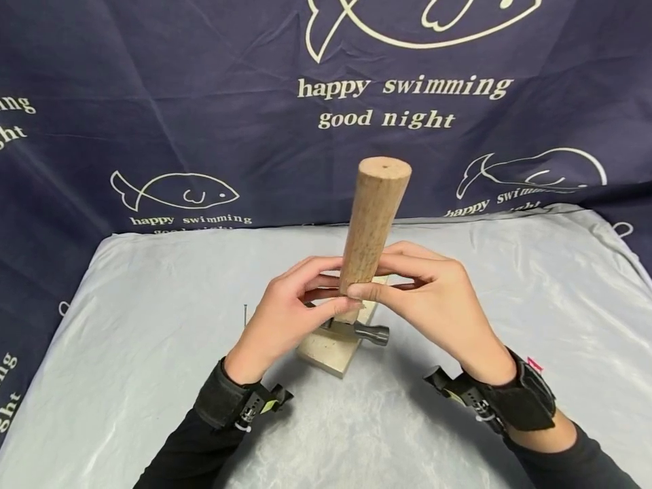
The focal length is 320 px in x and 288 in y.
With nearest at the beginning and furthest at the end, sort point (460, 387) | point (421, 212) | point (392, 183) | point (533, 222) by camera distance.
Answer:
point (392, 183), point (460, 387), point (421, 212), point (533, 222)

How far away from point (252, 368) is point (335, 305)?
0.363 feet

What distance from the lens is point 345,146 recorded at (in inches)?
19.25

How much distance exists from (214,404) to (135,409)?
24.3cm

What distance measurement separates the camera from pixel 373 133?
470 millimetres

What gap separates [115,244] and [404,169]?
679mm

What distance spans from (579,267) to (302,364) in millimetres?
528

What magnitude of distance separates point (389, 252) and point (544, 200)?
52.0cm

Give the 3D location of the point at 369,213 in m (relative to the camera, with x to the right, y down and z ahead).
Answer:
(0.031, -0.025, 0.236)

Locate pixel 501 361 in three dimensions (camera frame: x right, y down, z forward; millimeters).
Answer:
(156, 115, 298)

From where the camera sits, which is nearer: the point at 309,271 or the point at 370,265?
the point at 370,265

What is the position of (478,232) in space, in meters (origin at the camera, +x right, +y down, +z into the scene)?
(0.307, -0.027, 0.674)

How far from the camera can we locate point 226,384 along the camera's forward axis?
30.5 centimetres

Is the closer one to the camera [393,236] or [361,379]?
[361,379]

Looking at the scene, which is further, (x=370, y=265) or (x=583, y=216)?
(x=583, y=216)

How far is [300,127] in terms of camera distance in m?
0.459

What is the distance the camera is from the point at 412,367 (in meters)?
0.492

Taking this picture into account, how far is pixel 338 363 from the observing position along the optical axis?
0.463 m

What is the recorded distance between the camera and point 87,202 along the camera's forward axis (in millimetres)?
577

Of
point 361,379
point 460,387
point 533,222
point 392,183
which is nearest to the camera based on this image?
point 392,183

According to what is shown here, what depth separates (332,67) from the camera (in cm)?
39.5

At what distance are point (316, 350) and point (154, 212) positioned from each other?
0.443m

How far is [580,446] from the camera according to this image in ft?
1.008
